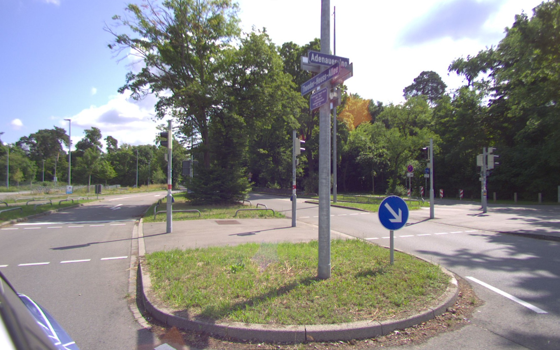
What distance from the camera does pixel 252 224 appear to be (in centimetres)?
1142

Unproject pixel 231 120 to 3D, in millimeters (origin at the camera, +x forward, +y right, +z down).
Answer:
(19969, -3032, -3555)

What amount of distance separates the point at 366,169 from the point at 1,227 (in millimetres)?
46429

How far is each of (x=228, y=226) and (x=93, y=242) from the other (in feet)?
14.3

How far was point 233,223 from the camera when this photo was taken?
38.7 ft

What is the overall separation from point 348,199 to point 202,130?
60.4 ft

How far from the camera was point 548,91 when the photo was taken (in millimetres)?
23561

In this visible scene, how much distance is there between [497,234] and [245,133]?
46.7 ft

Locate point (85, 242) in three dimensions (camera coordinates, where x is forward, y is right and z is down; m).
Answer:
(8.09, -5.27, 1.86)

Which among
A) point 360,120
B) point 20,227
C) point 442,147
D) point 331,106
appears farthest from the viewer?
point 360,120

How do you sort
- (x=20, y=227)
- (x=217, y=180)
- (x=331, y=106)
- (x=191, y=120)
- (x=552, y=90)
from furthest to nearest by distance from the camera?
(x=552, y=90) > (x=191, y=120) > (x=217, y=180) > (x=20, y=227) > (x=331, y=106)

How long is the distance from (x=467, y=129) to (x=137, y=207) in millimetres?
32146

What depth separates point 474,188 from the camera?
3180cm

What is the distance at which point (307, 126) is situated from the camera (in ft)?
121

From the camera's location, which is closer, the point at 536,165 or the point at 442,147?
the point at 536,165

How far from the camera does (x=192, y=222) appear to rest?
1198 centimetres

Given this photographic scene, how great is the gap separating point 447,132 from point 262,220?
35.3m

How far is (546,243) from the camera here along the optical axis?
7.86m

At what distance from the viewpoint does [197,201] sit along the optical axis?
17527 millimetres

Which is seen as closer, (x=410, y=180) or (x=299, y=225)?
(x=299, y=225)

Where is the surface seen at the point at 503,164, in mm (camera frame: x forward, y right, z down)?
(28546, 22338, -955)

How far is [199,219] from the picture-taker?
498 inches

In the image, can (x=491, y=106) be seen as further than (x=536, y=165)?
Yes
